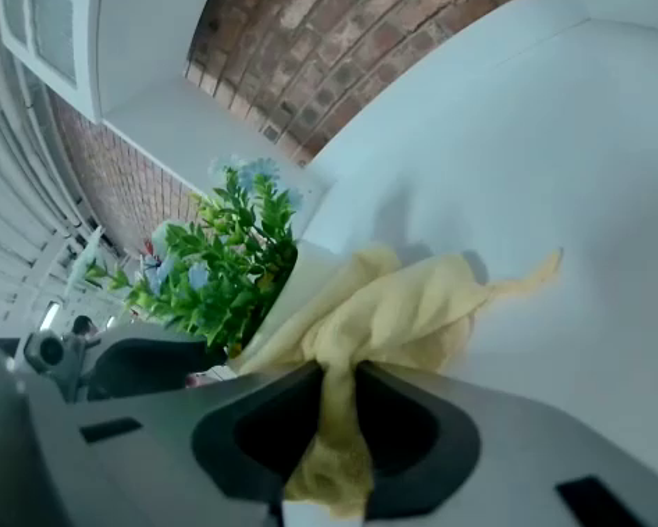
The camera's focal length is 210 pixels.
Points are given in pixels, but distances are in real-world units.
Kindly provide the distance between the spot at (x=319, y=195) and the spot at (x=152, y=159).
0.388m
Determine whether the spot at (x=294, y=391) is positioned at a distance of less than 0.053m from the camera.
nope
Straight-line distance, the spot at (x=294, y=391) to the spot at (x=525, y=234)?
0.153m
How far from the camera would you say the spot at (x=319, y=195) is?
0.536m
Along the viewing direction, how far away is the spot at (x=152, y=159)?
0.307m
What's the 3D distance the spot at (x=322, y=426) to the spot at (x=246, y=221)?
0.142m
